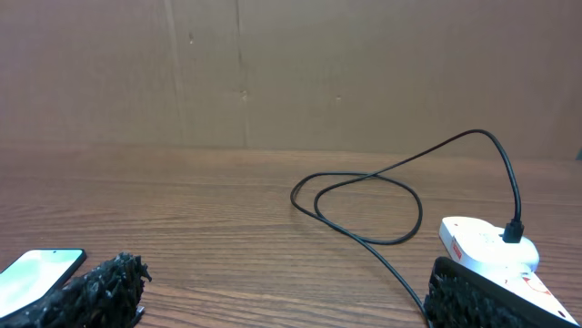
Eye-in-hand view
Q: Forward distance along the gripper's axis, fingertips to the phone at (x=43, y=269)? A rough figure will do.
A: 18 cm
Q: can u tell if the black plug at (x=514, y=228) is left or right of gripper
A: Right
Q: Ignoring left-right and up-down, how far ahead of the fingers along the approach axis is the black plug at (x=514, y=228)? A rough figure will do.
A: 16 cm
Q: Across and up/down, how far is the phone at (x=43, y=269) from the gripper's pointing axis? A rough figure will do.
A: 28 cm to the left, 18 cm down
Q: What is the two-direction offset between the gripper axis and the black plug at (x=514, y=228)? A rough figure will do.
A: 21 cm to the right, 10 cm down
